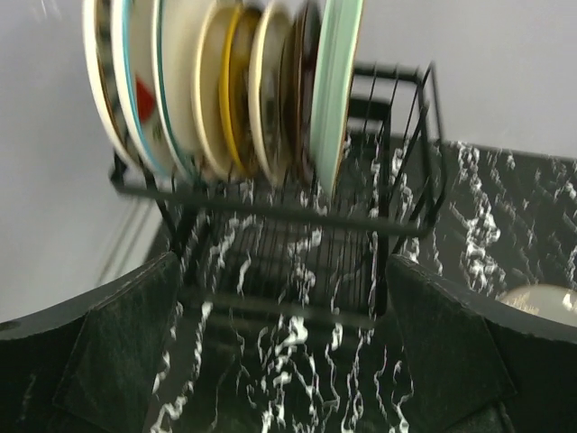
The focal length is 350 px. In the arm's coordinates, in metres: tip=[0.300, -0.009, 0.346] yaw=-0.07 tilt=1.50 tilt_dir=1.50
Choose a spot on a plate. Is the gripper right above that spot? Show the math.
Plate: pixel (273, 152)
Spot straight below the gripper: (275, 400)
Gap right in the image ≈ -0.008 m
Gap up in the image ≈ 0.131 m
Image right, in the arm's axes = (cos(yaw), sin(yaw)) = (cos(-0.07), sin(-0.07)) = (0.998, -0.070)
Image up, in the arm's axes = (-sin(yaw), cos(yaw)) = (0.070, 0.998)
Move = gap right × image right + gap up × image up = -0.008 × (0.998, -0.070) + 0.131 × (0.070, 0.998) = (0.001, 0.131) m
Goal = tip + move = (0.300, -0.009) + (0.001, 0.131) = (0.301, 0.122) m
Distance to move = √(0.001² + 0.131²) = 0.131 m
Lined up (within 0.02 m)? 0.131 ≥ 0.02, so no
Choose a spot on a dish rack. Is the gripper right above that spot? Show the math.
Dish rack: pixel (291, 232)
Spot straight below the gripper: (275, 400)
Gap right in the image ≈ 0.018 m
Gap up in the image ≈ 0.239 m
Image right, in the arm's axes = (cos(yaw), sin(yaw)) = (cos(-0.07), sin(-0.07)) = (0.998, -0.070)
Image up, in the arm's axes = (-sin(yaw), cos(yaw)) = (0.070, 0.998)
Move = gap right × image right + gap up × image up = 0.018 × (0.998, -0.070) + 0.239 × (0.070, 0.998) = (0.035, 0.237) m
Goal = tip + move = (0.300, -0.009) + (0.035, 0.237) = (0.335, 0.228) m
Distance to move = √(0.035² + 0.237²) = 0.240 m
Lined up (within 0.02 m)? 0.240 ≥ 0.02, so no
